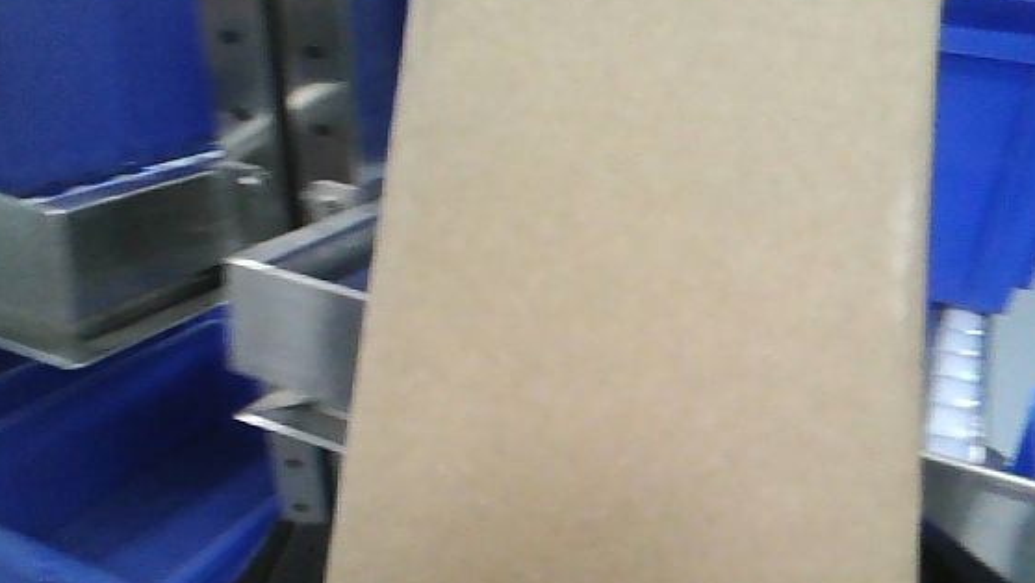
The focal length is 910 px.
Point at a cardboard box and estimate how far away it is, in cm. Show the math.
Pixel: (640, 340)
Endpoints: (360, 347), (922, 371)
Apparent size = sqrt((922 - 360)^2 + (371 - 347)^2) = 563 px
Real size: about 4.9 cm
Distance from the camera = focal length * real size / apparent size = 910 * 4.9 / 563 = 7.9 cm
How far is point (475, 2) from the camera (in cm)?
8.5
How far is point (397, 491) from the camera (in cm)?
8.0
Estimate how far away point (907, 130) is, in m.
0.081
